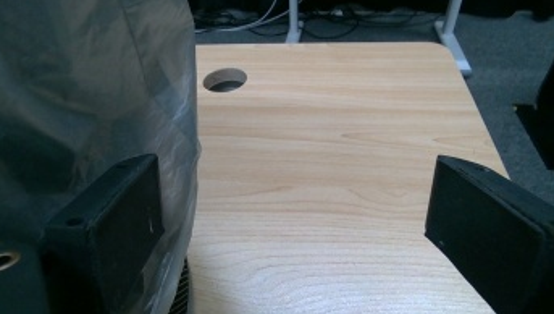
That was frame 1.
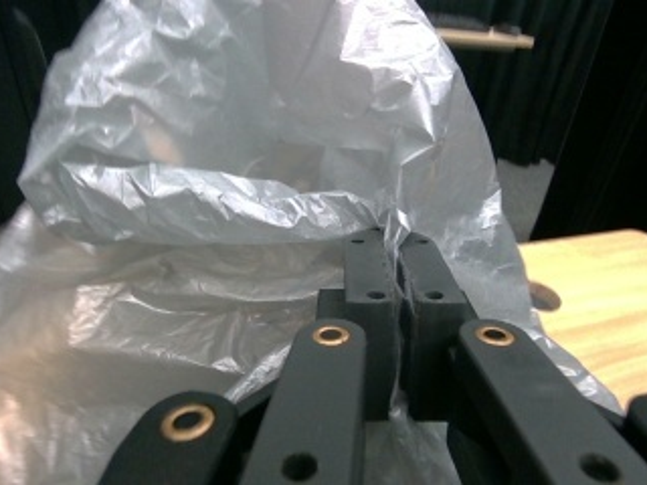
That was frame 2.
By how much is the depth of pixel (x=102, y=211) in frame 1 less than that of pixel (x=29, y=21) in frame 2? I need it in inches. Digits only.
41.1
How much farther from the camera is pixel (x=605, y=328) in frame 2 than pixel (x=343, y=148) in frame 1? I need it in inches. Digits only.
4.1
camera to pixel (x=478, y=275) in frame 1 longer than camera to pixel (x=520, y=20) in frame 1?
No.
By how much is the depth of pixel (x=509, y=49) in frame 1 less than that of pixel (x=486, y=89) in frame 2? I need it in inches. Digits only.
19.0
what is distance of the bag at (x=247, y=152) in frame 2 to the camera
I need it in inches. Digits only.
6.1
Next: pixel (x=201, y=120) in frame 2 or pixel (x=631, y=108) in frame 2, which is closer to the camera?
pixel (x=201, y=120) in frame 2
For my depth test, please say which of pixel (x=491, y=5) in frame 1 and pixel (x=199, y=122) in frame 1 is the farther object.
pixel (x=491, y=5) in frame 1
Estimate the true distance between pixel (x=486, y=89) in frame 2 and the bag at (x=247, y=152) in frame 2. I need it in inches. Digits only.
88.6
